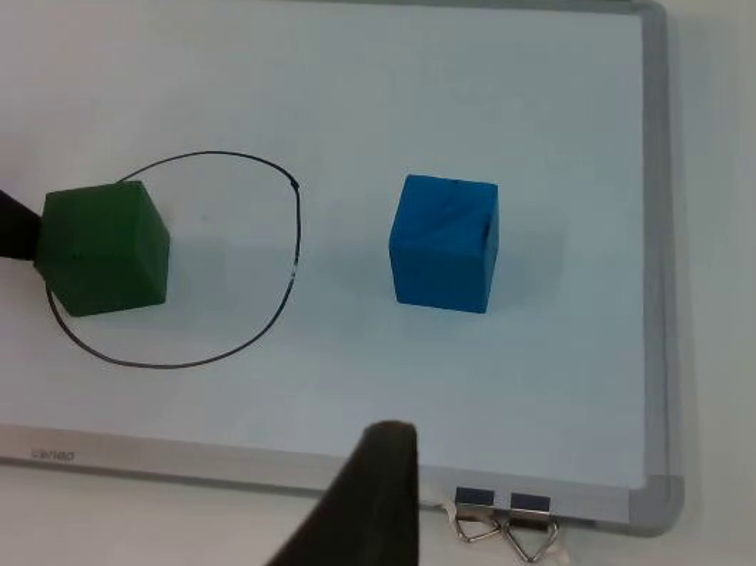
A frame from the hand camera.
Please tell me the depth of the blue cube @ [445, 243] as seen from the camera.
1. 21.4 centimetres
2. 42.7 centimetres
2
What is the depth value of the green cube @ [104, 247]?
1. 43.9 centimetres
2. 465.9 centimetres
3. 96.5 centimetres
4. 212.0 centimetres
1
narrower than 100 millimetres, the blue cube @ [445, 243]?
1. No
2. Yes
2
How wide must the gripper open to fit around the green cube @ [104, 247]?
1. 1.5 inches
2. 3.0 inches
2
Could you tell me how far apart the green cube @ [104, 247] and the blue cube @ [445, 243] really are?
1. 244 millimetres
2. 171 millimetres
2
